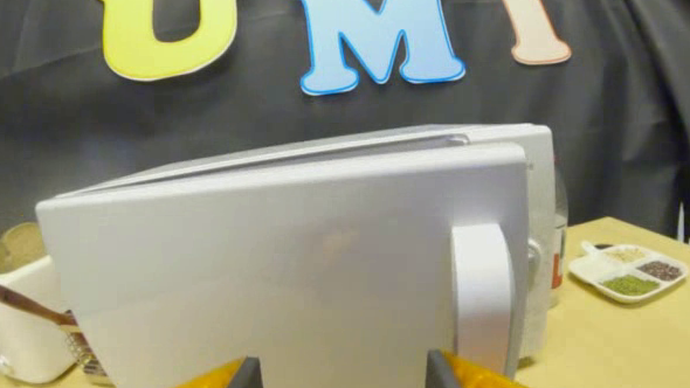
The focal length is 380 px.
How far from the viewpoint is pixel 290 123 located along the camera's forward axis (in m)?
0.709

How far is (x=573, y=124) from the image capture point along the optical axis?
2.514ft

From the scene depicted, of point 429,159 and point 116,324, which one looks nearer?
point 429,159

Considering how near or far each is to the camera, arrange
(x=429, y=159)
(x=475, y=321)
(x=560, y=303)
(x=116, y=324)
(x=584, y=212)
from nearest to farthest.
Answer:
(x=475, y=321) → (x=429, y=159) → (x=116, y=324) → (x=560, y=303) → (x=584, y=212)

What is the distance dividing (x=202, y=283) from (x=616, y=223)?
0.828 metres

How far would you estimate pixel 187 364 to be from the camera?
0.233 m

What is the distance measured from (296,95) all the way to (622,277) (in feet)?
2.241

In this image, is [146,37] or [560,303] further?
[146,37]

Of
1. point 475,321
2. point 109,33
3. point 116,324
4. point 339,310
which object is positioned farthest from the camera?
point 109,33

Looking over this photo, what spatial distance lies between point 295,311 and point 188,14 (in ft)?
2.435

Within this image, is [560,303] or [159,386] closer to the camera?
[159,386]

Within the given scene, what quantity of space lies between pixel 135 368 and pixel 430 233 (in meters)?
0.286

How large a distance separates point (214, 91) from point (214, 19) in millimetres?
183

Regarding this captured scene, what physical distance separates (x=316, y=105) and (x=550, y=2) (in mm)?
711

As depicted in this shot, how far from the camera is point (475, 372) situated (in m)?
0.121

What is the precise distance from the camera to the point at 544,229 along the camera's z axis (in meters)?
0.290

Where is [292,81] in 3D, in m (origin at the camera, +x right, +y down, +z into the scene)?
(-0.102, -0.253, 0.703)

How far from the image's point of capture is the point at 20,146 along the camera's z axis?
1.855 feet

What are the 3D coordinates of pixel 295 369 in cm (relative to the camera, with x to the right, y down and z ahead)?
(-3.1, 12.5, 20.8)

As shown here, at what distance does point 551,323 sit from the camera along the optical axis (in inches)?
15.82

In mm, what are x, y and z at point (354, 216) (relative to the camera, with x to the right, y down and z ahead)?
(5, 12, 174)

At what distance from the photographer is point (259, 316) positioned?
202mm

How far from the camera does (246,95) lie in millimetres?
688
